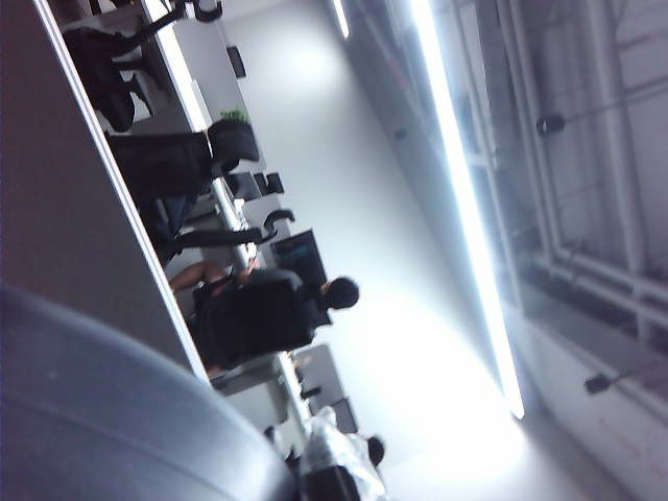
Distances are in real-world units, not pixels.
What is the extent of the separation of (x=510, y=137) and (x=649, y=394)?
2033 millimetres

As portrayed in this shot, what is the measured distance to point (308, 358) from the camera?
3940 mm

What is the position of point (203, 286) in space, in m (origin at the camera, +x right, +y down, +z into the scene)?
(-0.900, 0.246, 3.120)

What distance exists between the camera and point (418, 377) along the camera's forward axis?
4663 millimetres

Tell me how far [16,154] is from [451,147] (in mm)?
3850

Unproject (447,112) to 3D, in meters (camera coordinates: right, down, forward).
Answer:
(0.866, -1.106, 3.843)

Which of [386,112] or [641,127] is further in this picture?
[386,112]

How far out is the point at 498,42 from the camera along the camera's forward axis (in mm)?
3479

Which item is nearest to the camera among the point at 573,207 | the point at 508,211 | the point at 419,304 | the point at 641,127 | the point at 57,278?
the point at 57,278

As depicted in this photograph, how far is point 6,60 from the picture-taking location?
0.270 m

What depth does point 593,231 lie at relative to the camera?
3264 mm

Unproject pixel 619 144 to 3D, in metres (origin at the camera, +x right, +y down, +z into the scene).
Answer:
(1.555, -0.582, 2.655)

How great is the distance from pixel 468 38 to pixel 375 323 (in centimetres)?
267.0

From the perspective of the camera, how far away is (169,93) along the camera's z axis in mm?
2879

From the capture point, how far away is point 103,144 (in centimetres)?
29.5

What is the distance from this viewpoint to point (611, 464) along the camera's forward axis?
353.5 centimetres

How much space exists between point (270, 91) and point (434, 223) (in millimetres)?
2244

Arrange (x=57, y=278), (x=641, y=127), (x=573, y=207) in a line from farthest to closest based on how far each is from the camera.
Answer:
(x=573, y=207) → (x=641, y=127) → (x=57, y=278)

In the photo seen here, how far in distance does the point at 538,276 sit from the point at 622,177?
143.4cm

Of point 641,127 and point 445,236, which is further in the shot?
point 445,236

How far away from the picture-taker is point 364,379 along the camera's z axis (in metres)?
4.623

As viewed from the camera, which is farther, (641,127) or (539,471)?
(539,471)

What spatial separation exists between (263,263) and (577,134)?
2.308 meters
